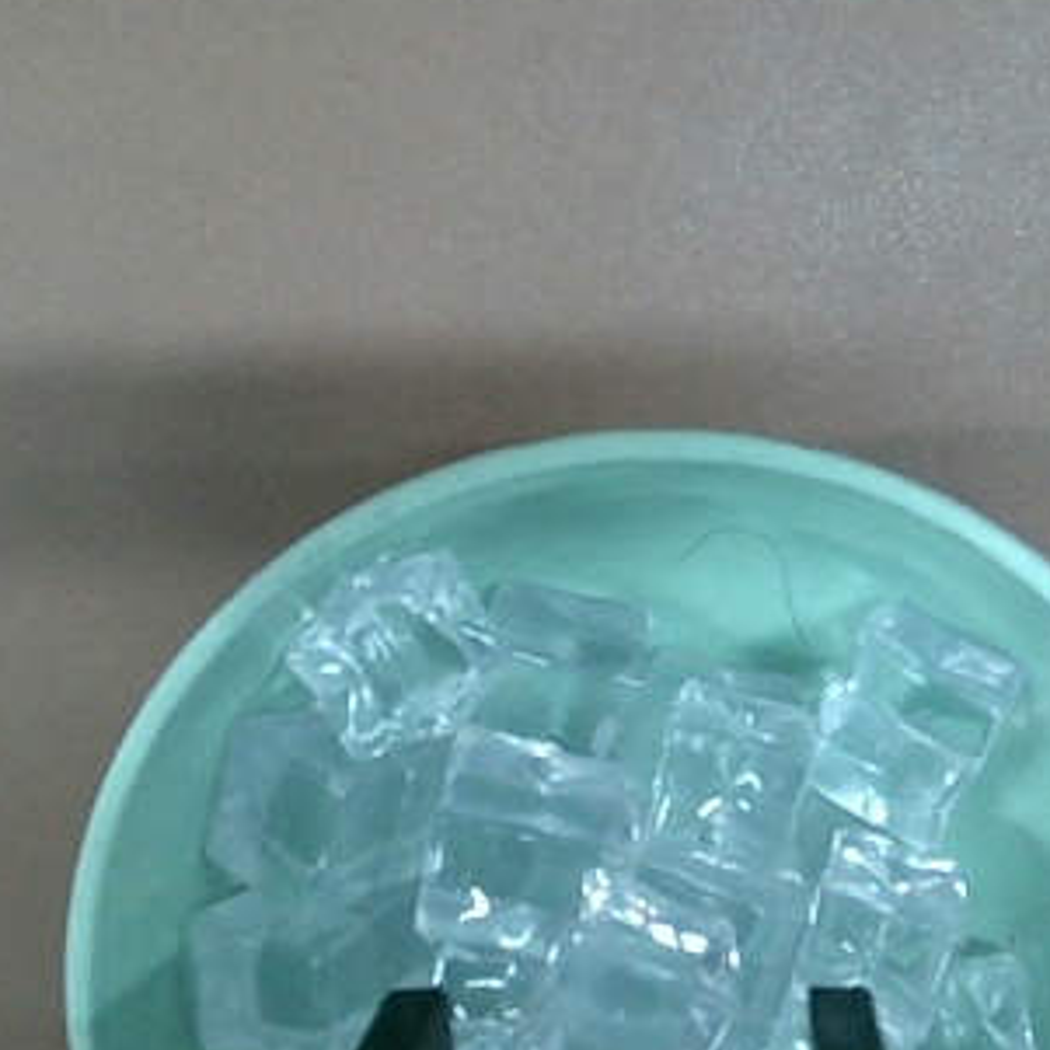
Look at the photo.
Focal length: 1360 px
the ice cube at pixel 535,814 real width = 23 millimeters
